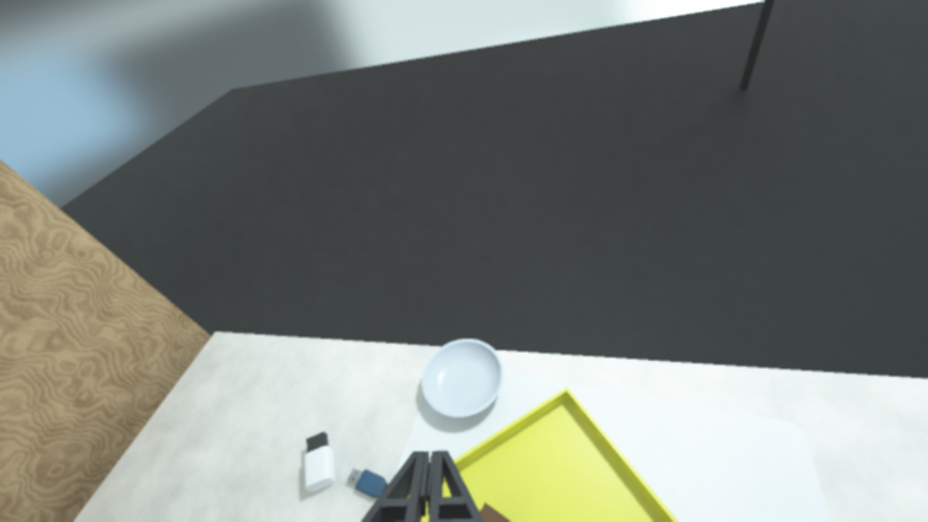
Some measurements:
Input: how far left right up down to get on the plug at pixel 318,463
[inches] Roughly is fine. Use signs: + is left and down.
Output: (5, 7)
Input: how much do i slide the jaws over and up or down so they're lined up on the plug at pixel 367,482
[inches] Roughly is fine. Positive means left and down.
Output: (3, 8)
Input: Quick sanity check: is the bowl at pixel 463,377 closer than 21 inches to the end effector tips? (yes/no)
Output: Yes
